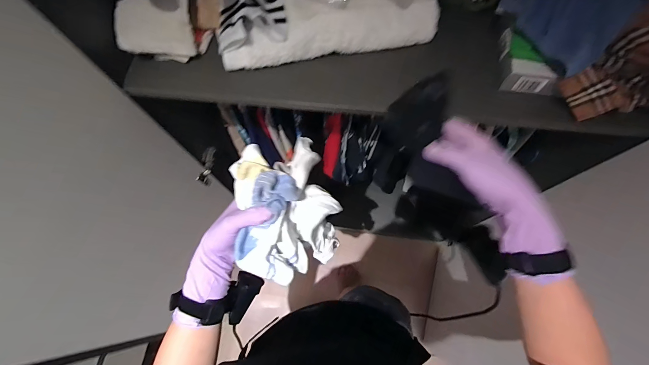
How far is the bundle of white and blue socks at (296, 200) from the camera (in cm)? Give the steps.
Endpoints: (300, 136), (300, 273)
True span ≈ 16.8 cm
Span in pixels = 273 − 136 = 137 px
Focal length ≈ 290 px
Distance = focal length × true span ÷ span in pixels = 290 × 16.8 ÷ 137 = 35.6 cm
